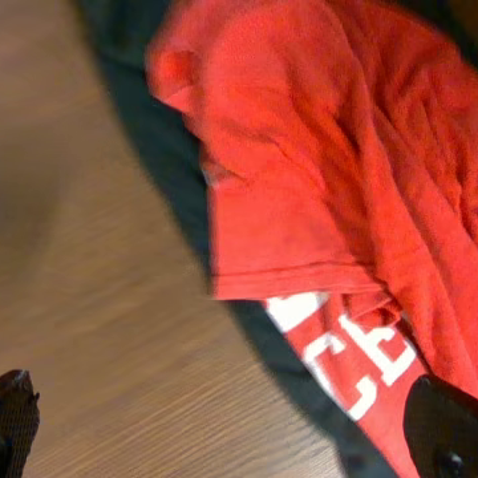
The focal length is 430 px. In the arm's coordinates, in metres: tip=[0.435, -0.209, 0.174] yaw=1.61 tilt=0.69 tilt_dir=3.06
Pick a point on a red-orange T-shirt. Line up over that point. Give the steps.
Red-orange T-shirt: pixel (357, 174)
Going straight down, the gripper lands at: (192, 366)
Error right in the picture ≈ 0.108 m
Error up in the picture ≈ 0.126 m
Picture right, in the arm's axes = (cos(yaw), sin(yaw)) = (cos(1.61), sin(1.61)) = (-0.039, 0.999)
Picture up, in the arm's axes = (-sin(yaw), cos(yaw)) = (-0.999, -0.039)
Move = error right × picture right + error up × picture up = 0.108 × (-0.039, 0.999) + 0.126 × (-0.999, -0.039) = (-0.130, 0.103) m
New position = tip + move = (0.435, -0.209) + (-0.130, 0.103) = (0.305, -0.106) m
Length of the move = √((-0.130)² + 0.103²) = 0.166 m
Lined up before moving (within 0.02 m)? 0.166 ≥ 0.02, so no
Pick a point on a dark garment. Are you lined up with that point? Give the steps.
Dark garment: pixel (133, 93)
Going straight down, the gripper lands at: (192, 366)
Error right in the picture ≈ -0.047 m
Error up in the picture ≈ 0.186 m
Picture right, in the arm's axes = (cos(yaw), sin(yaw)) = (cos(1.61), sin(1.61)) = (-0.039, 0.999)
Picture up, in the arm's axes = (-sin(yaw), cos(yaw)) = (-0.999, -0.039)
Move = error right × picture right + error up × picture up = -0.047 × (-0.039, 0.999) + 0.186 × (-0.999, -0.039) = (-0.184, -0.054) m
New position = tip + move = (0.435, -0.209) + (-0.184, -0.054) = (0.251, -0.263) m
Length of the move = √((-0.184)² + (-0.054)²) = 0.192 m
Lined up (within 0.02 m)? 0.192 ≥ 0.02, so no
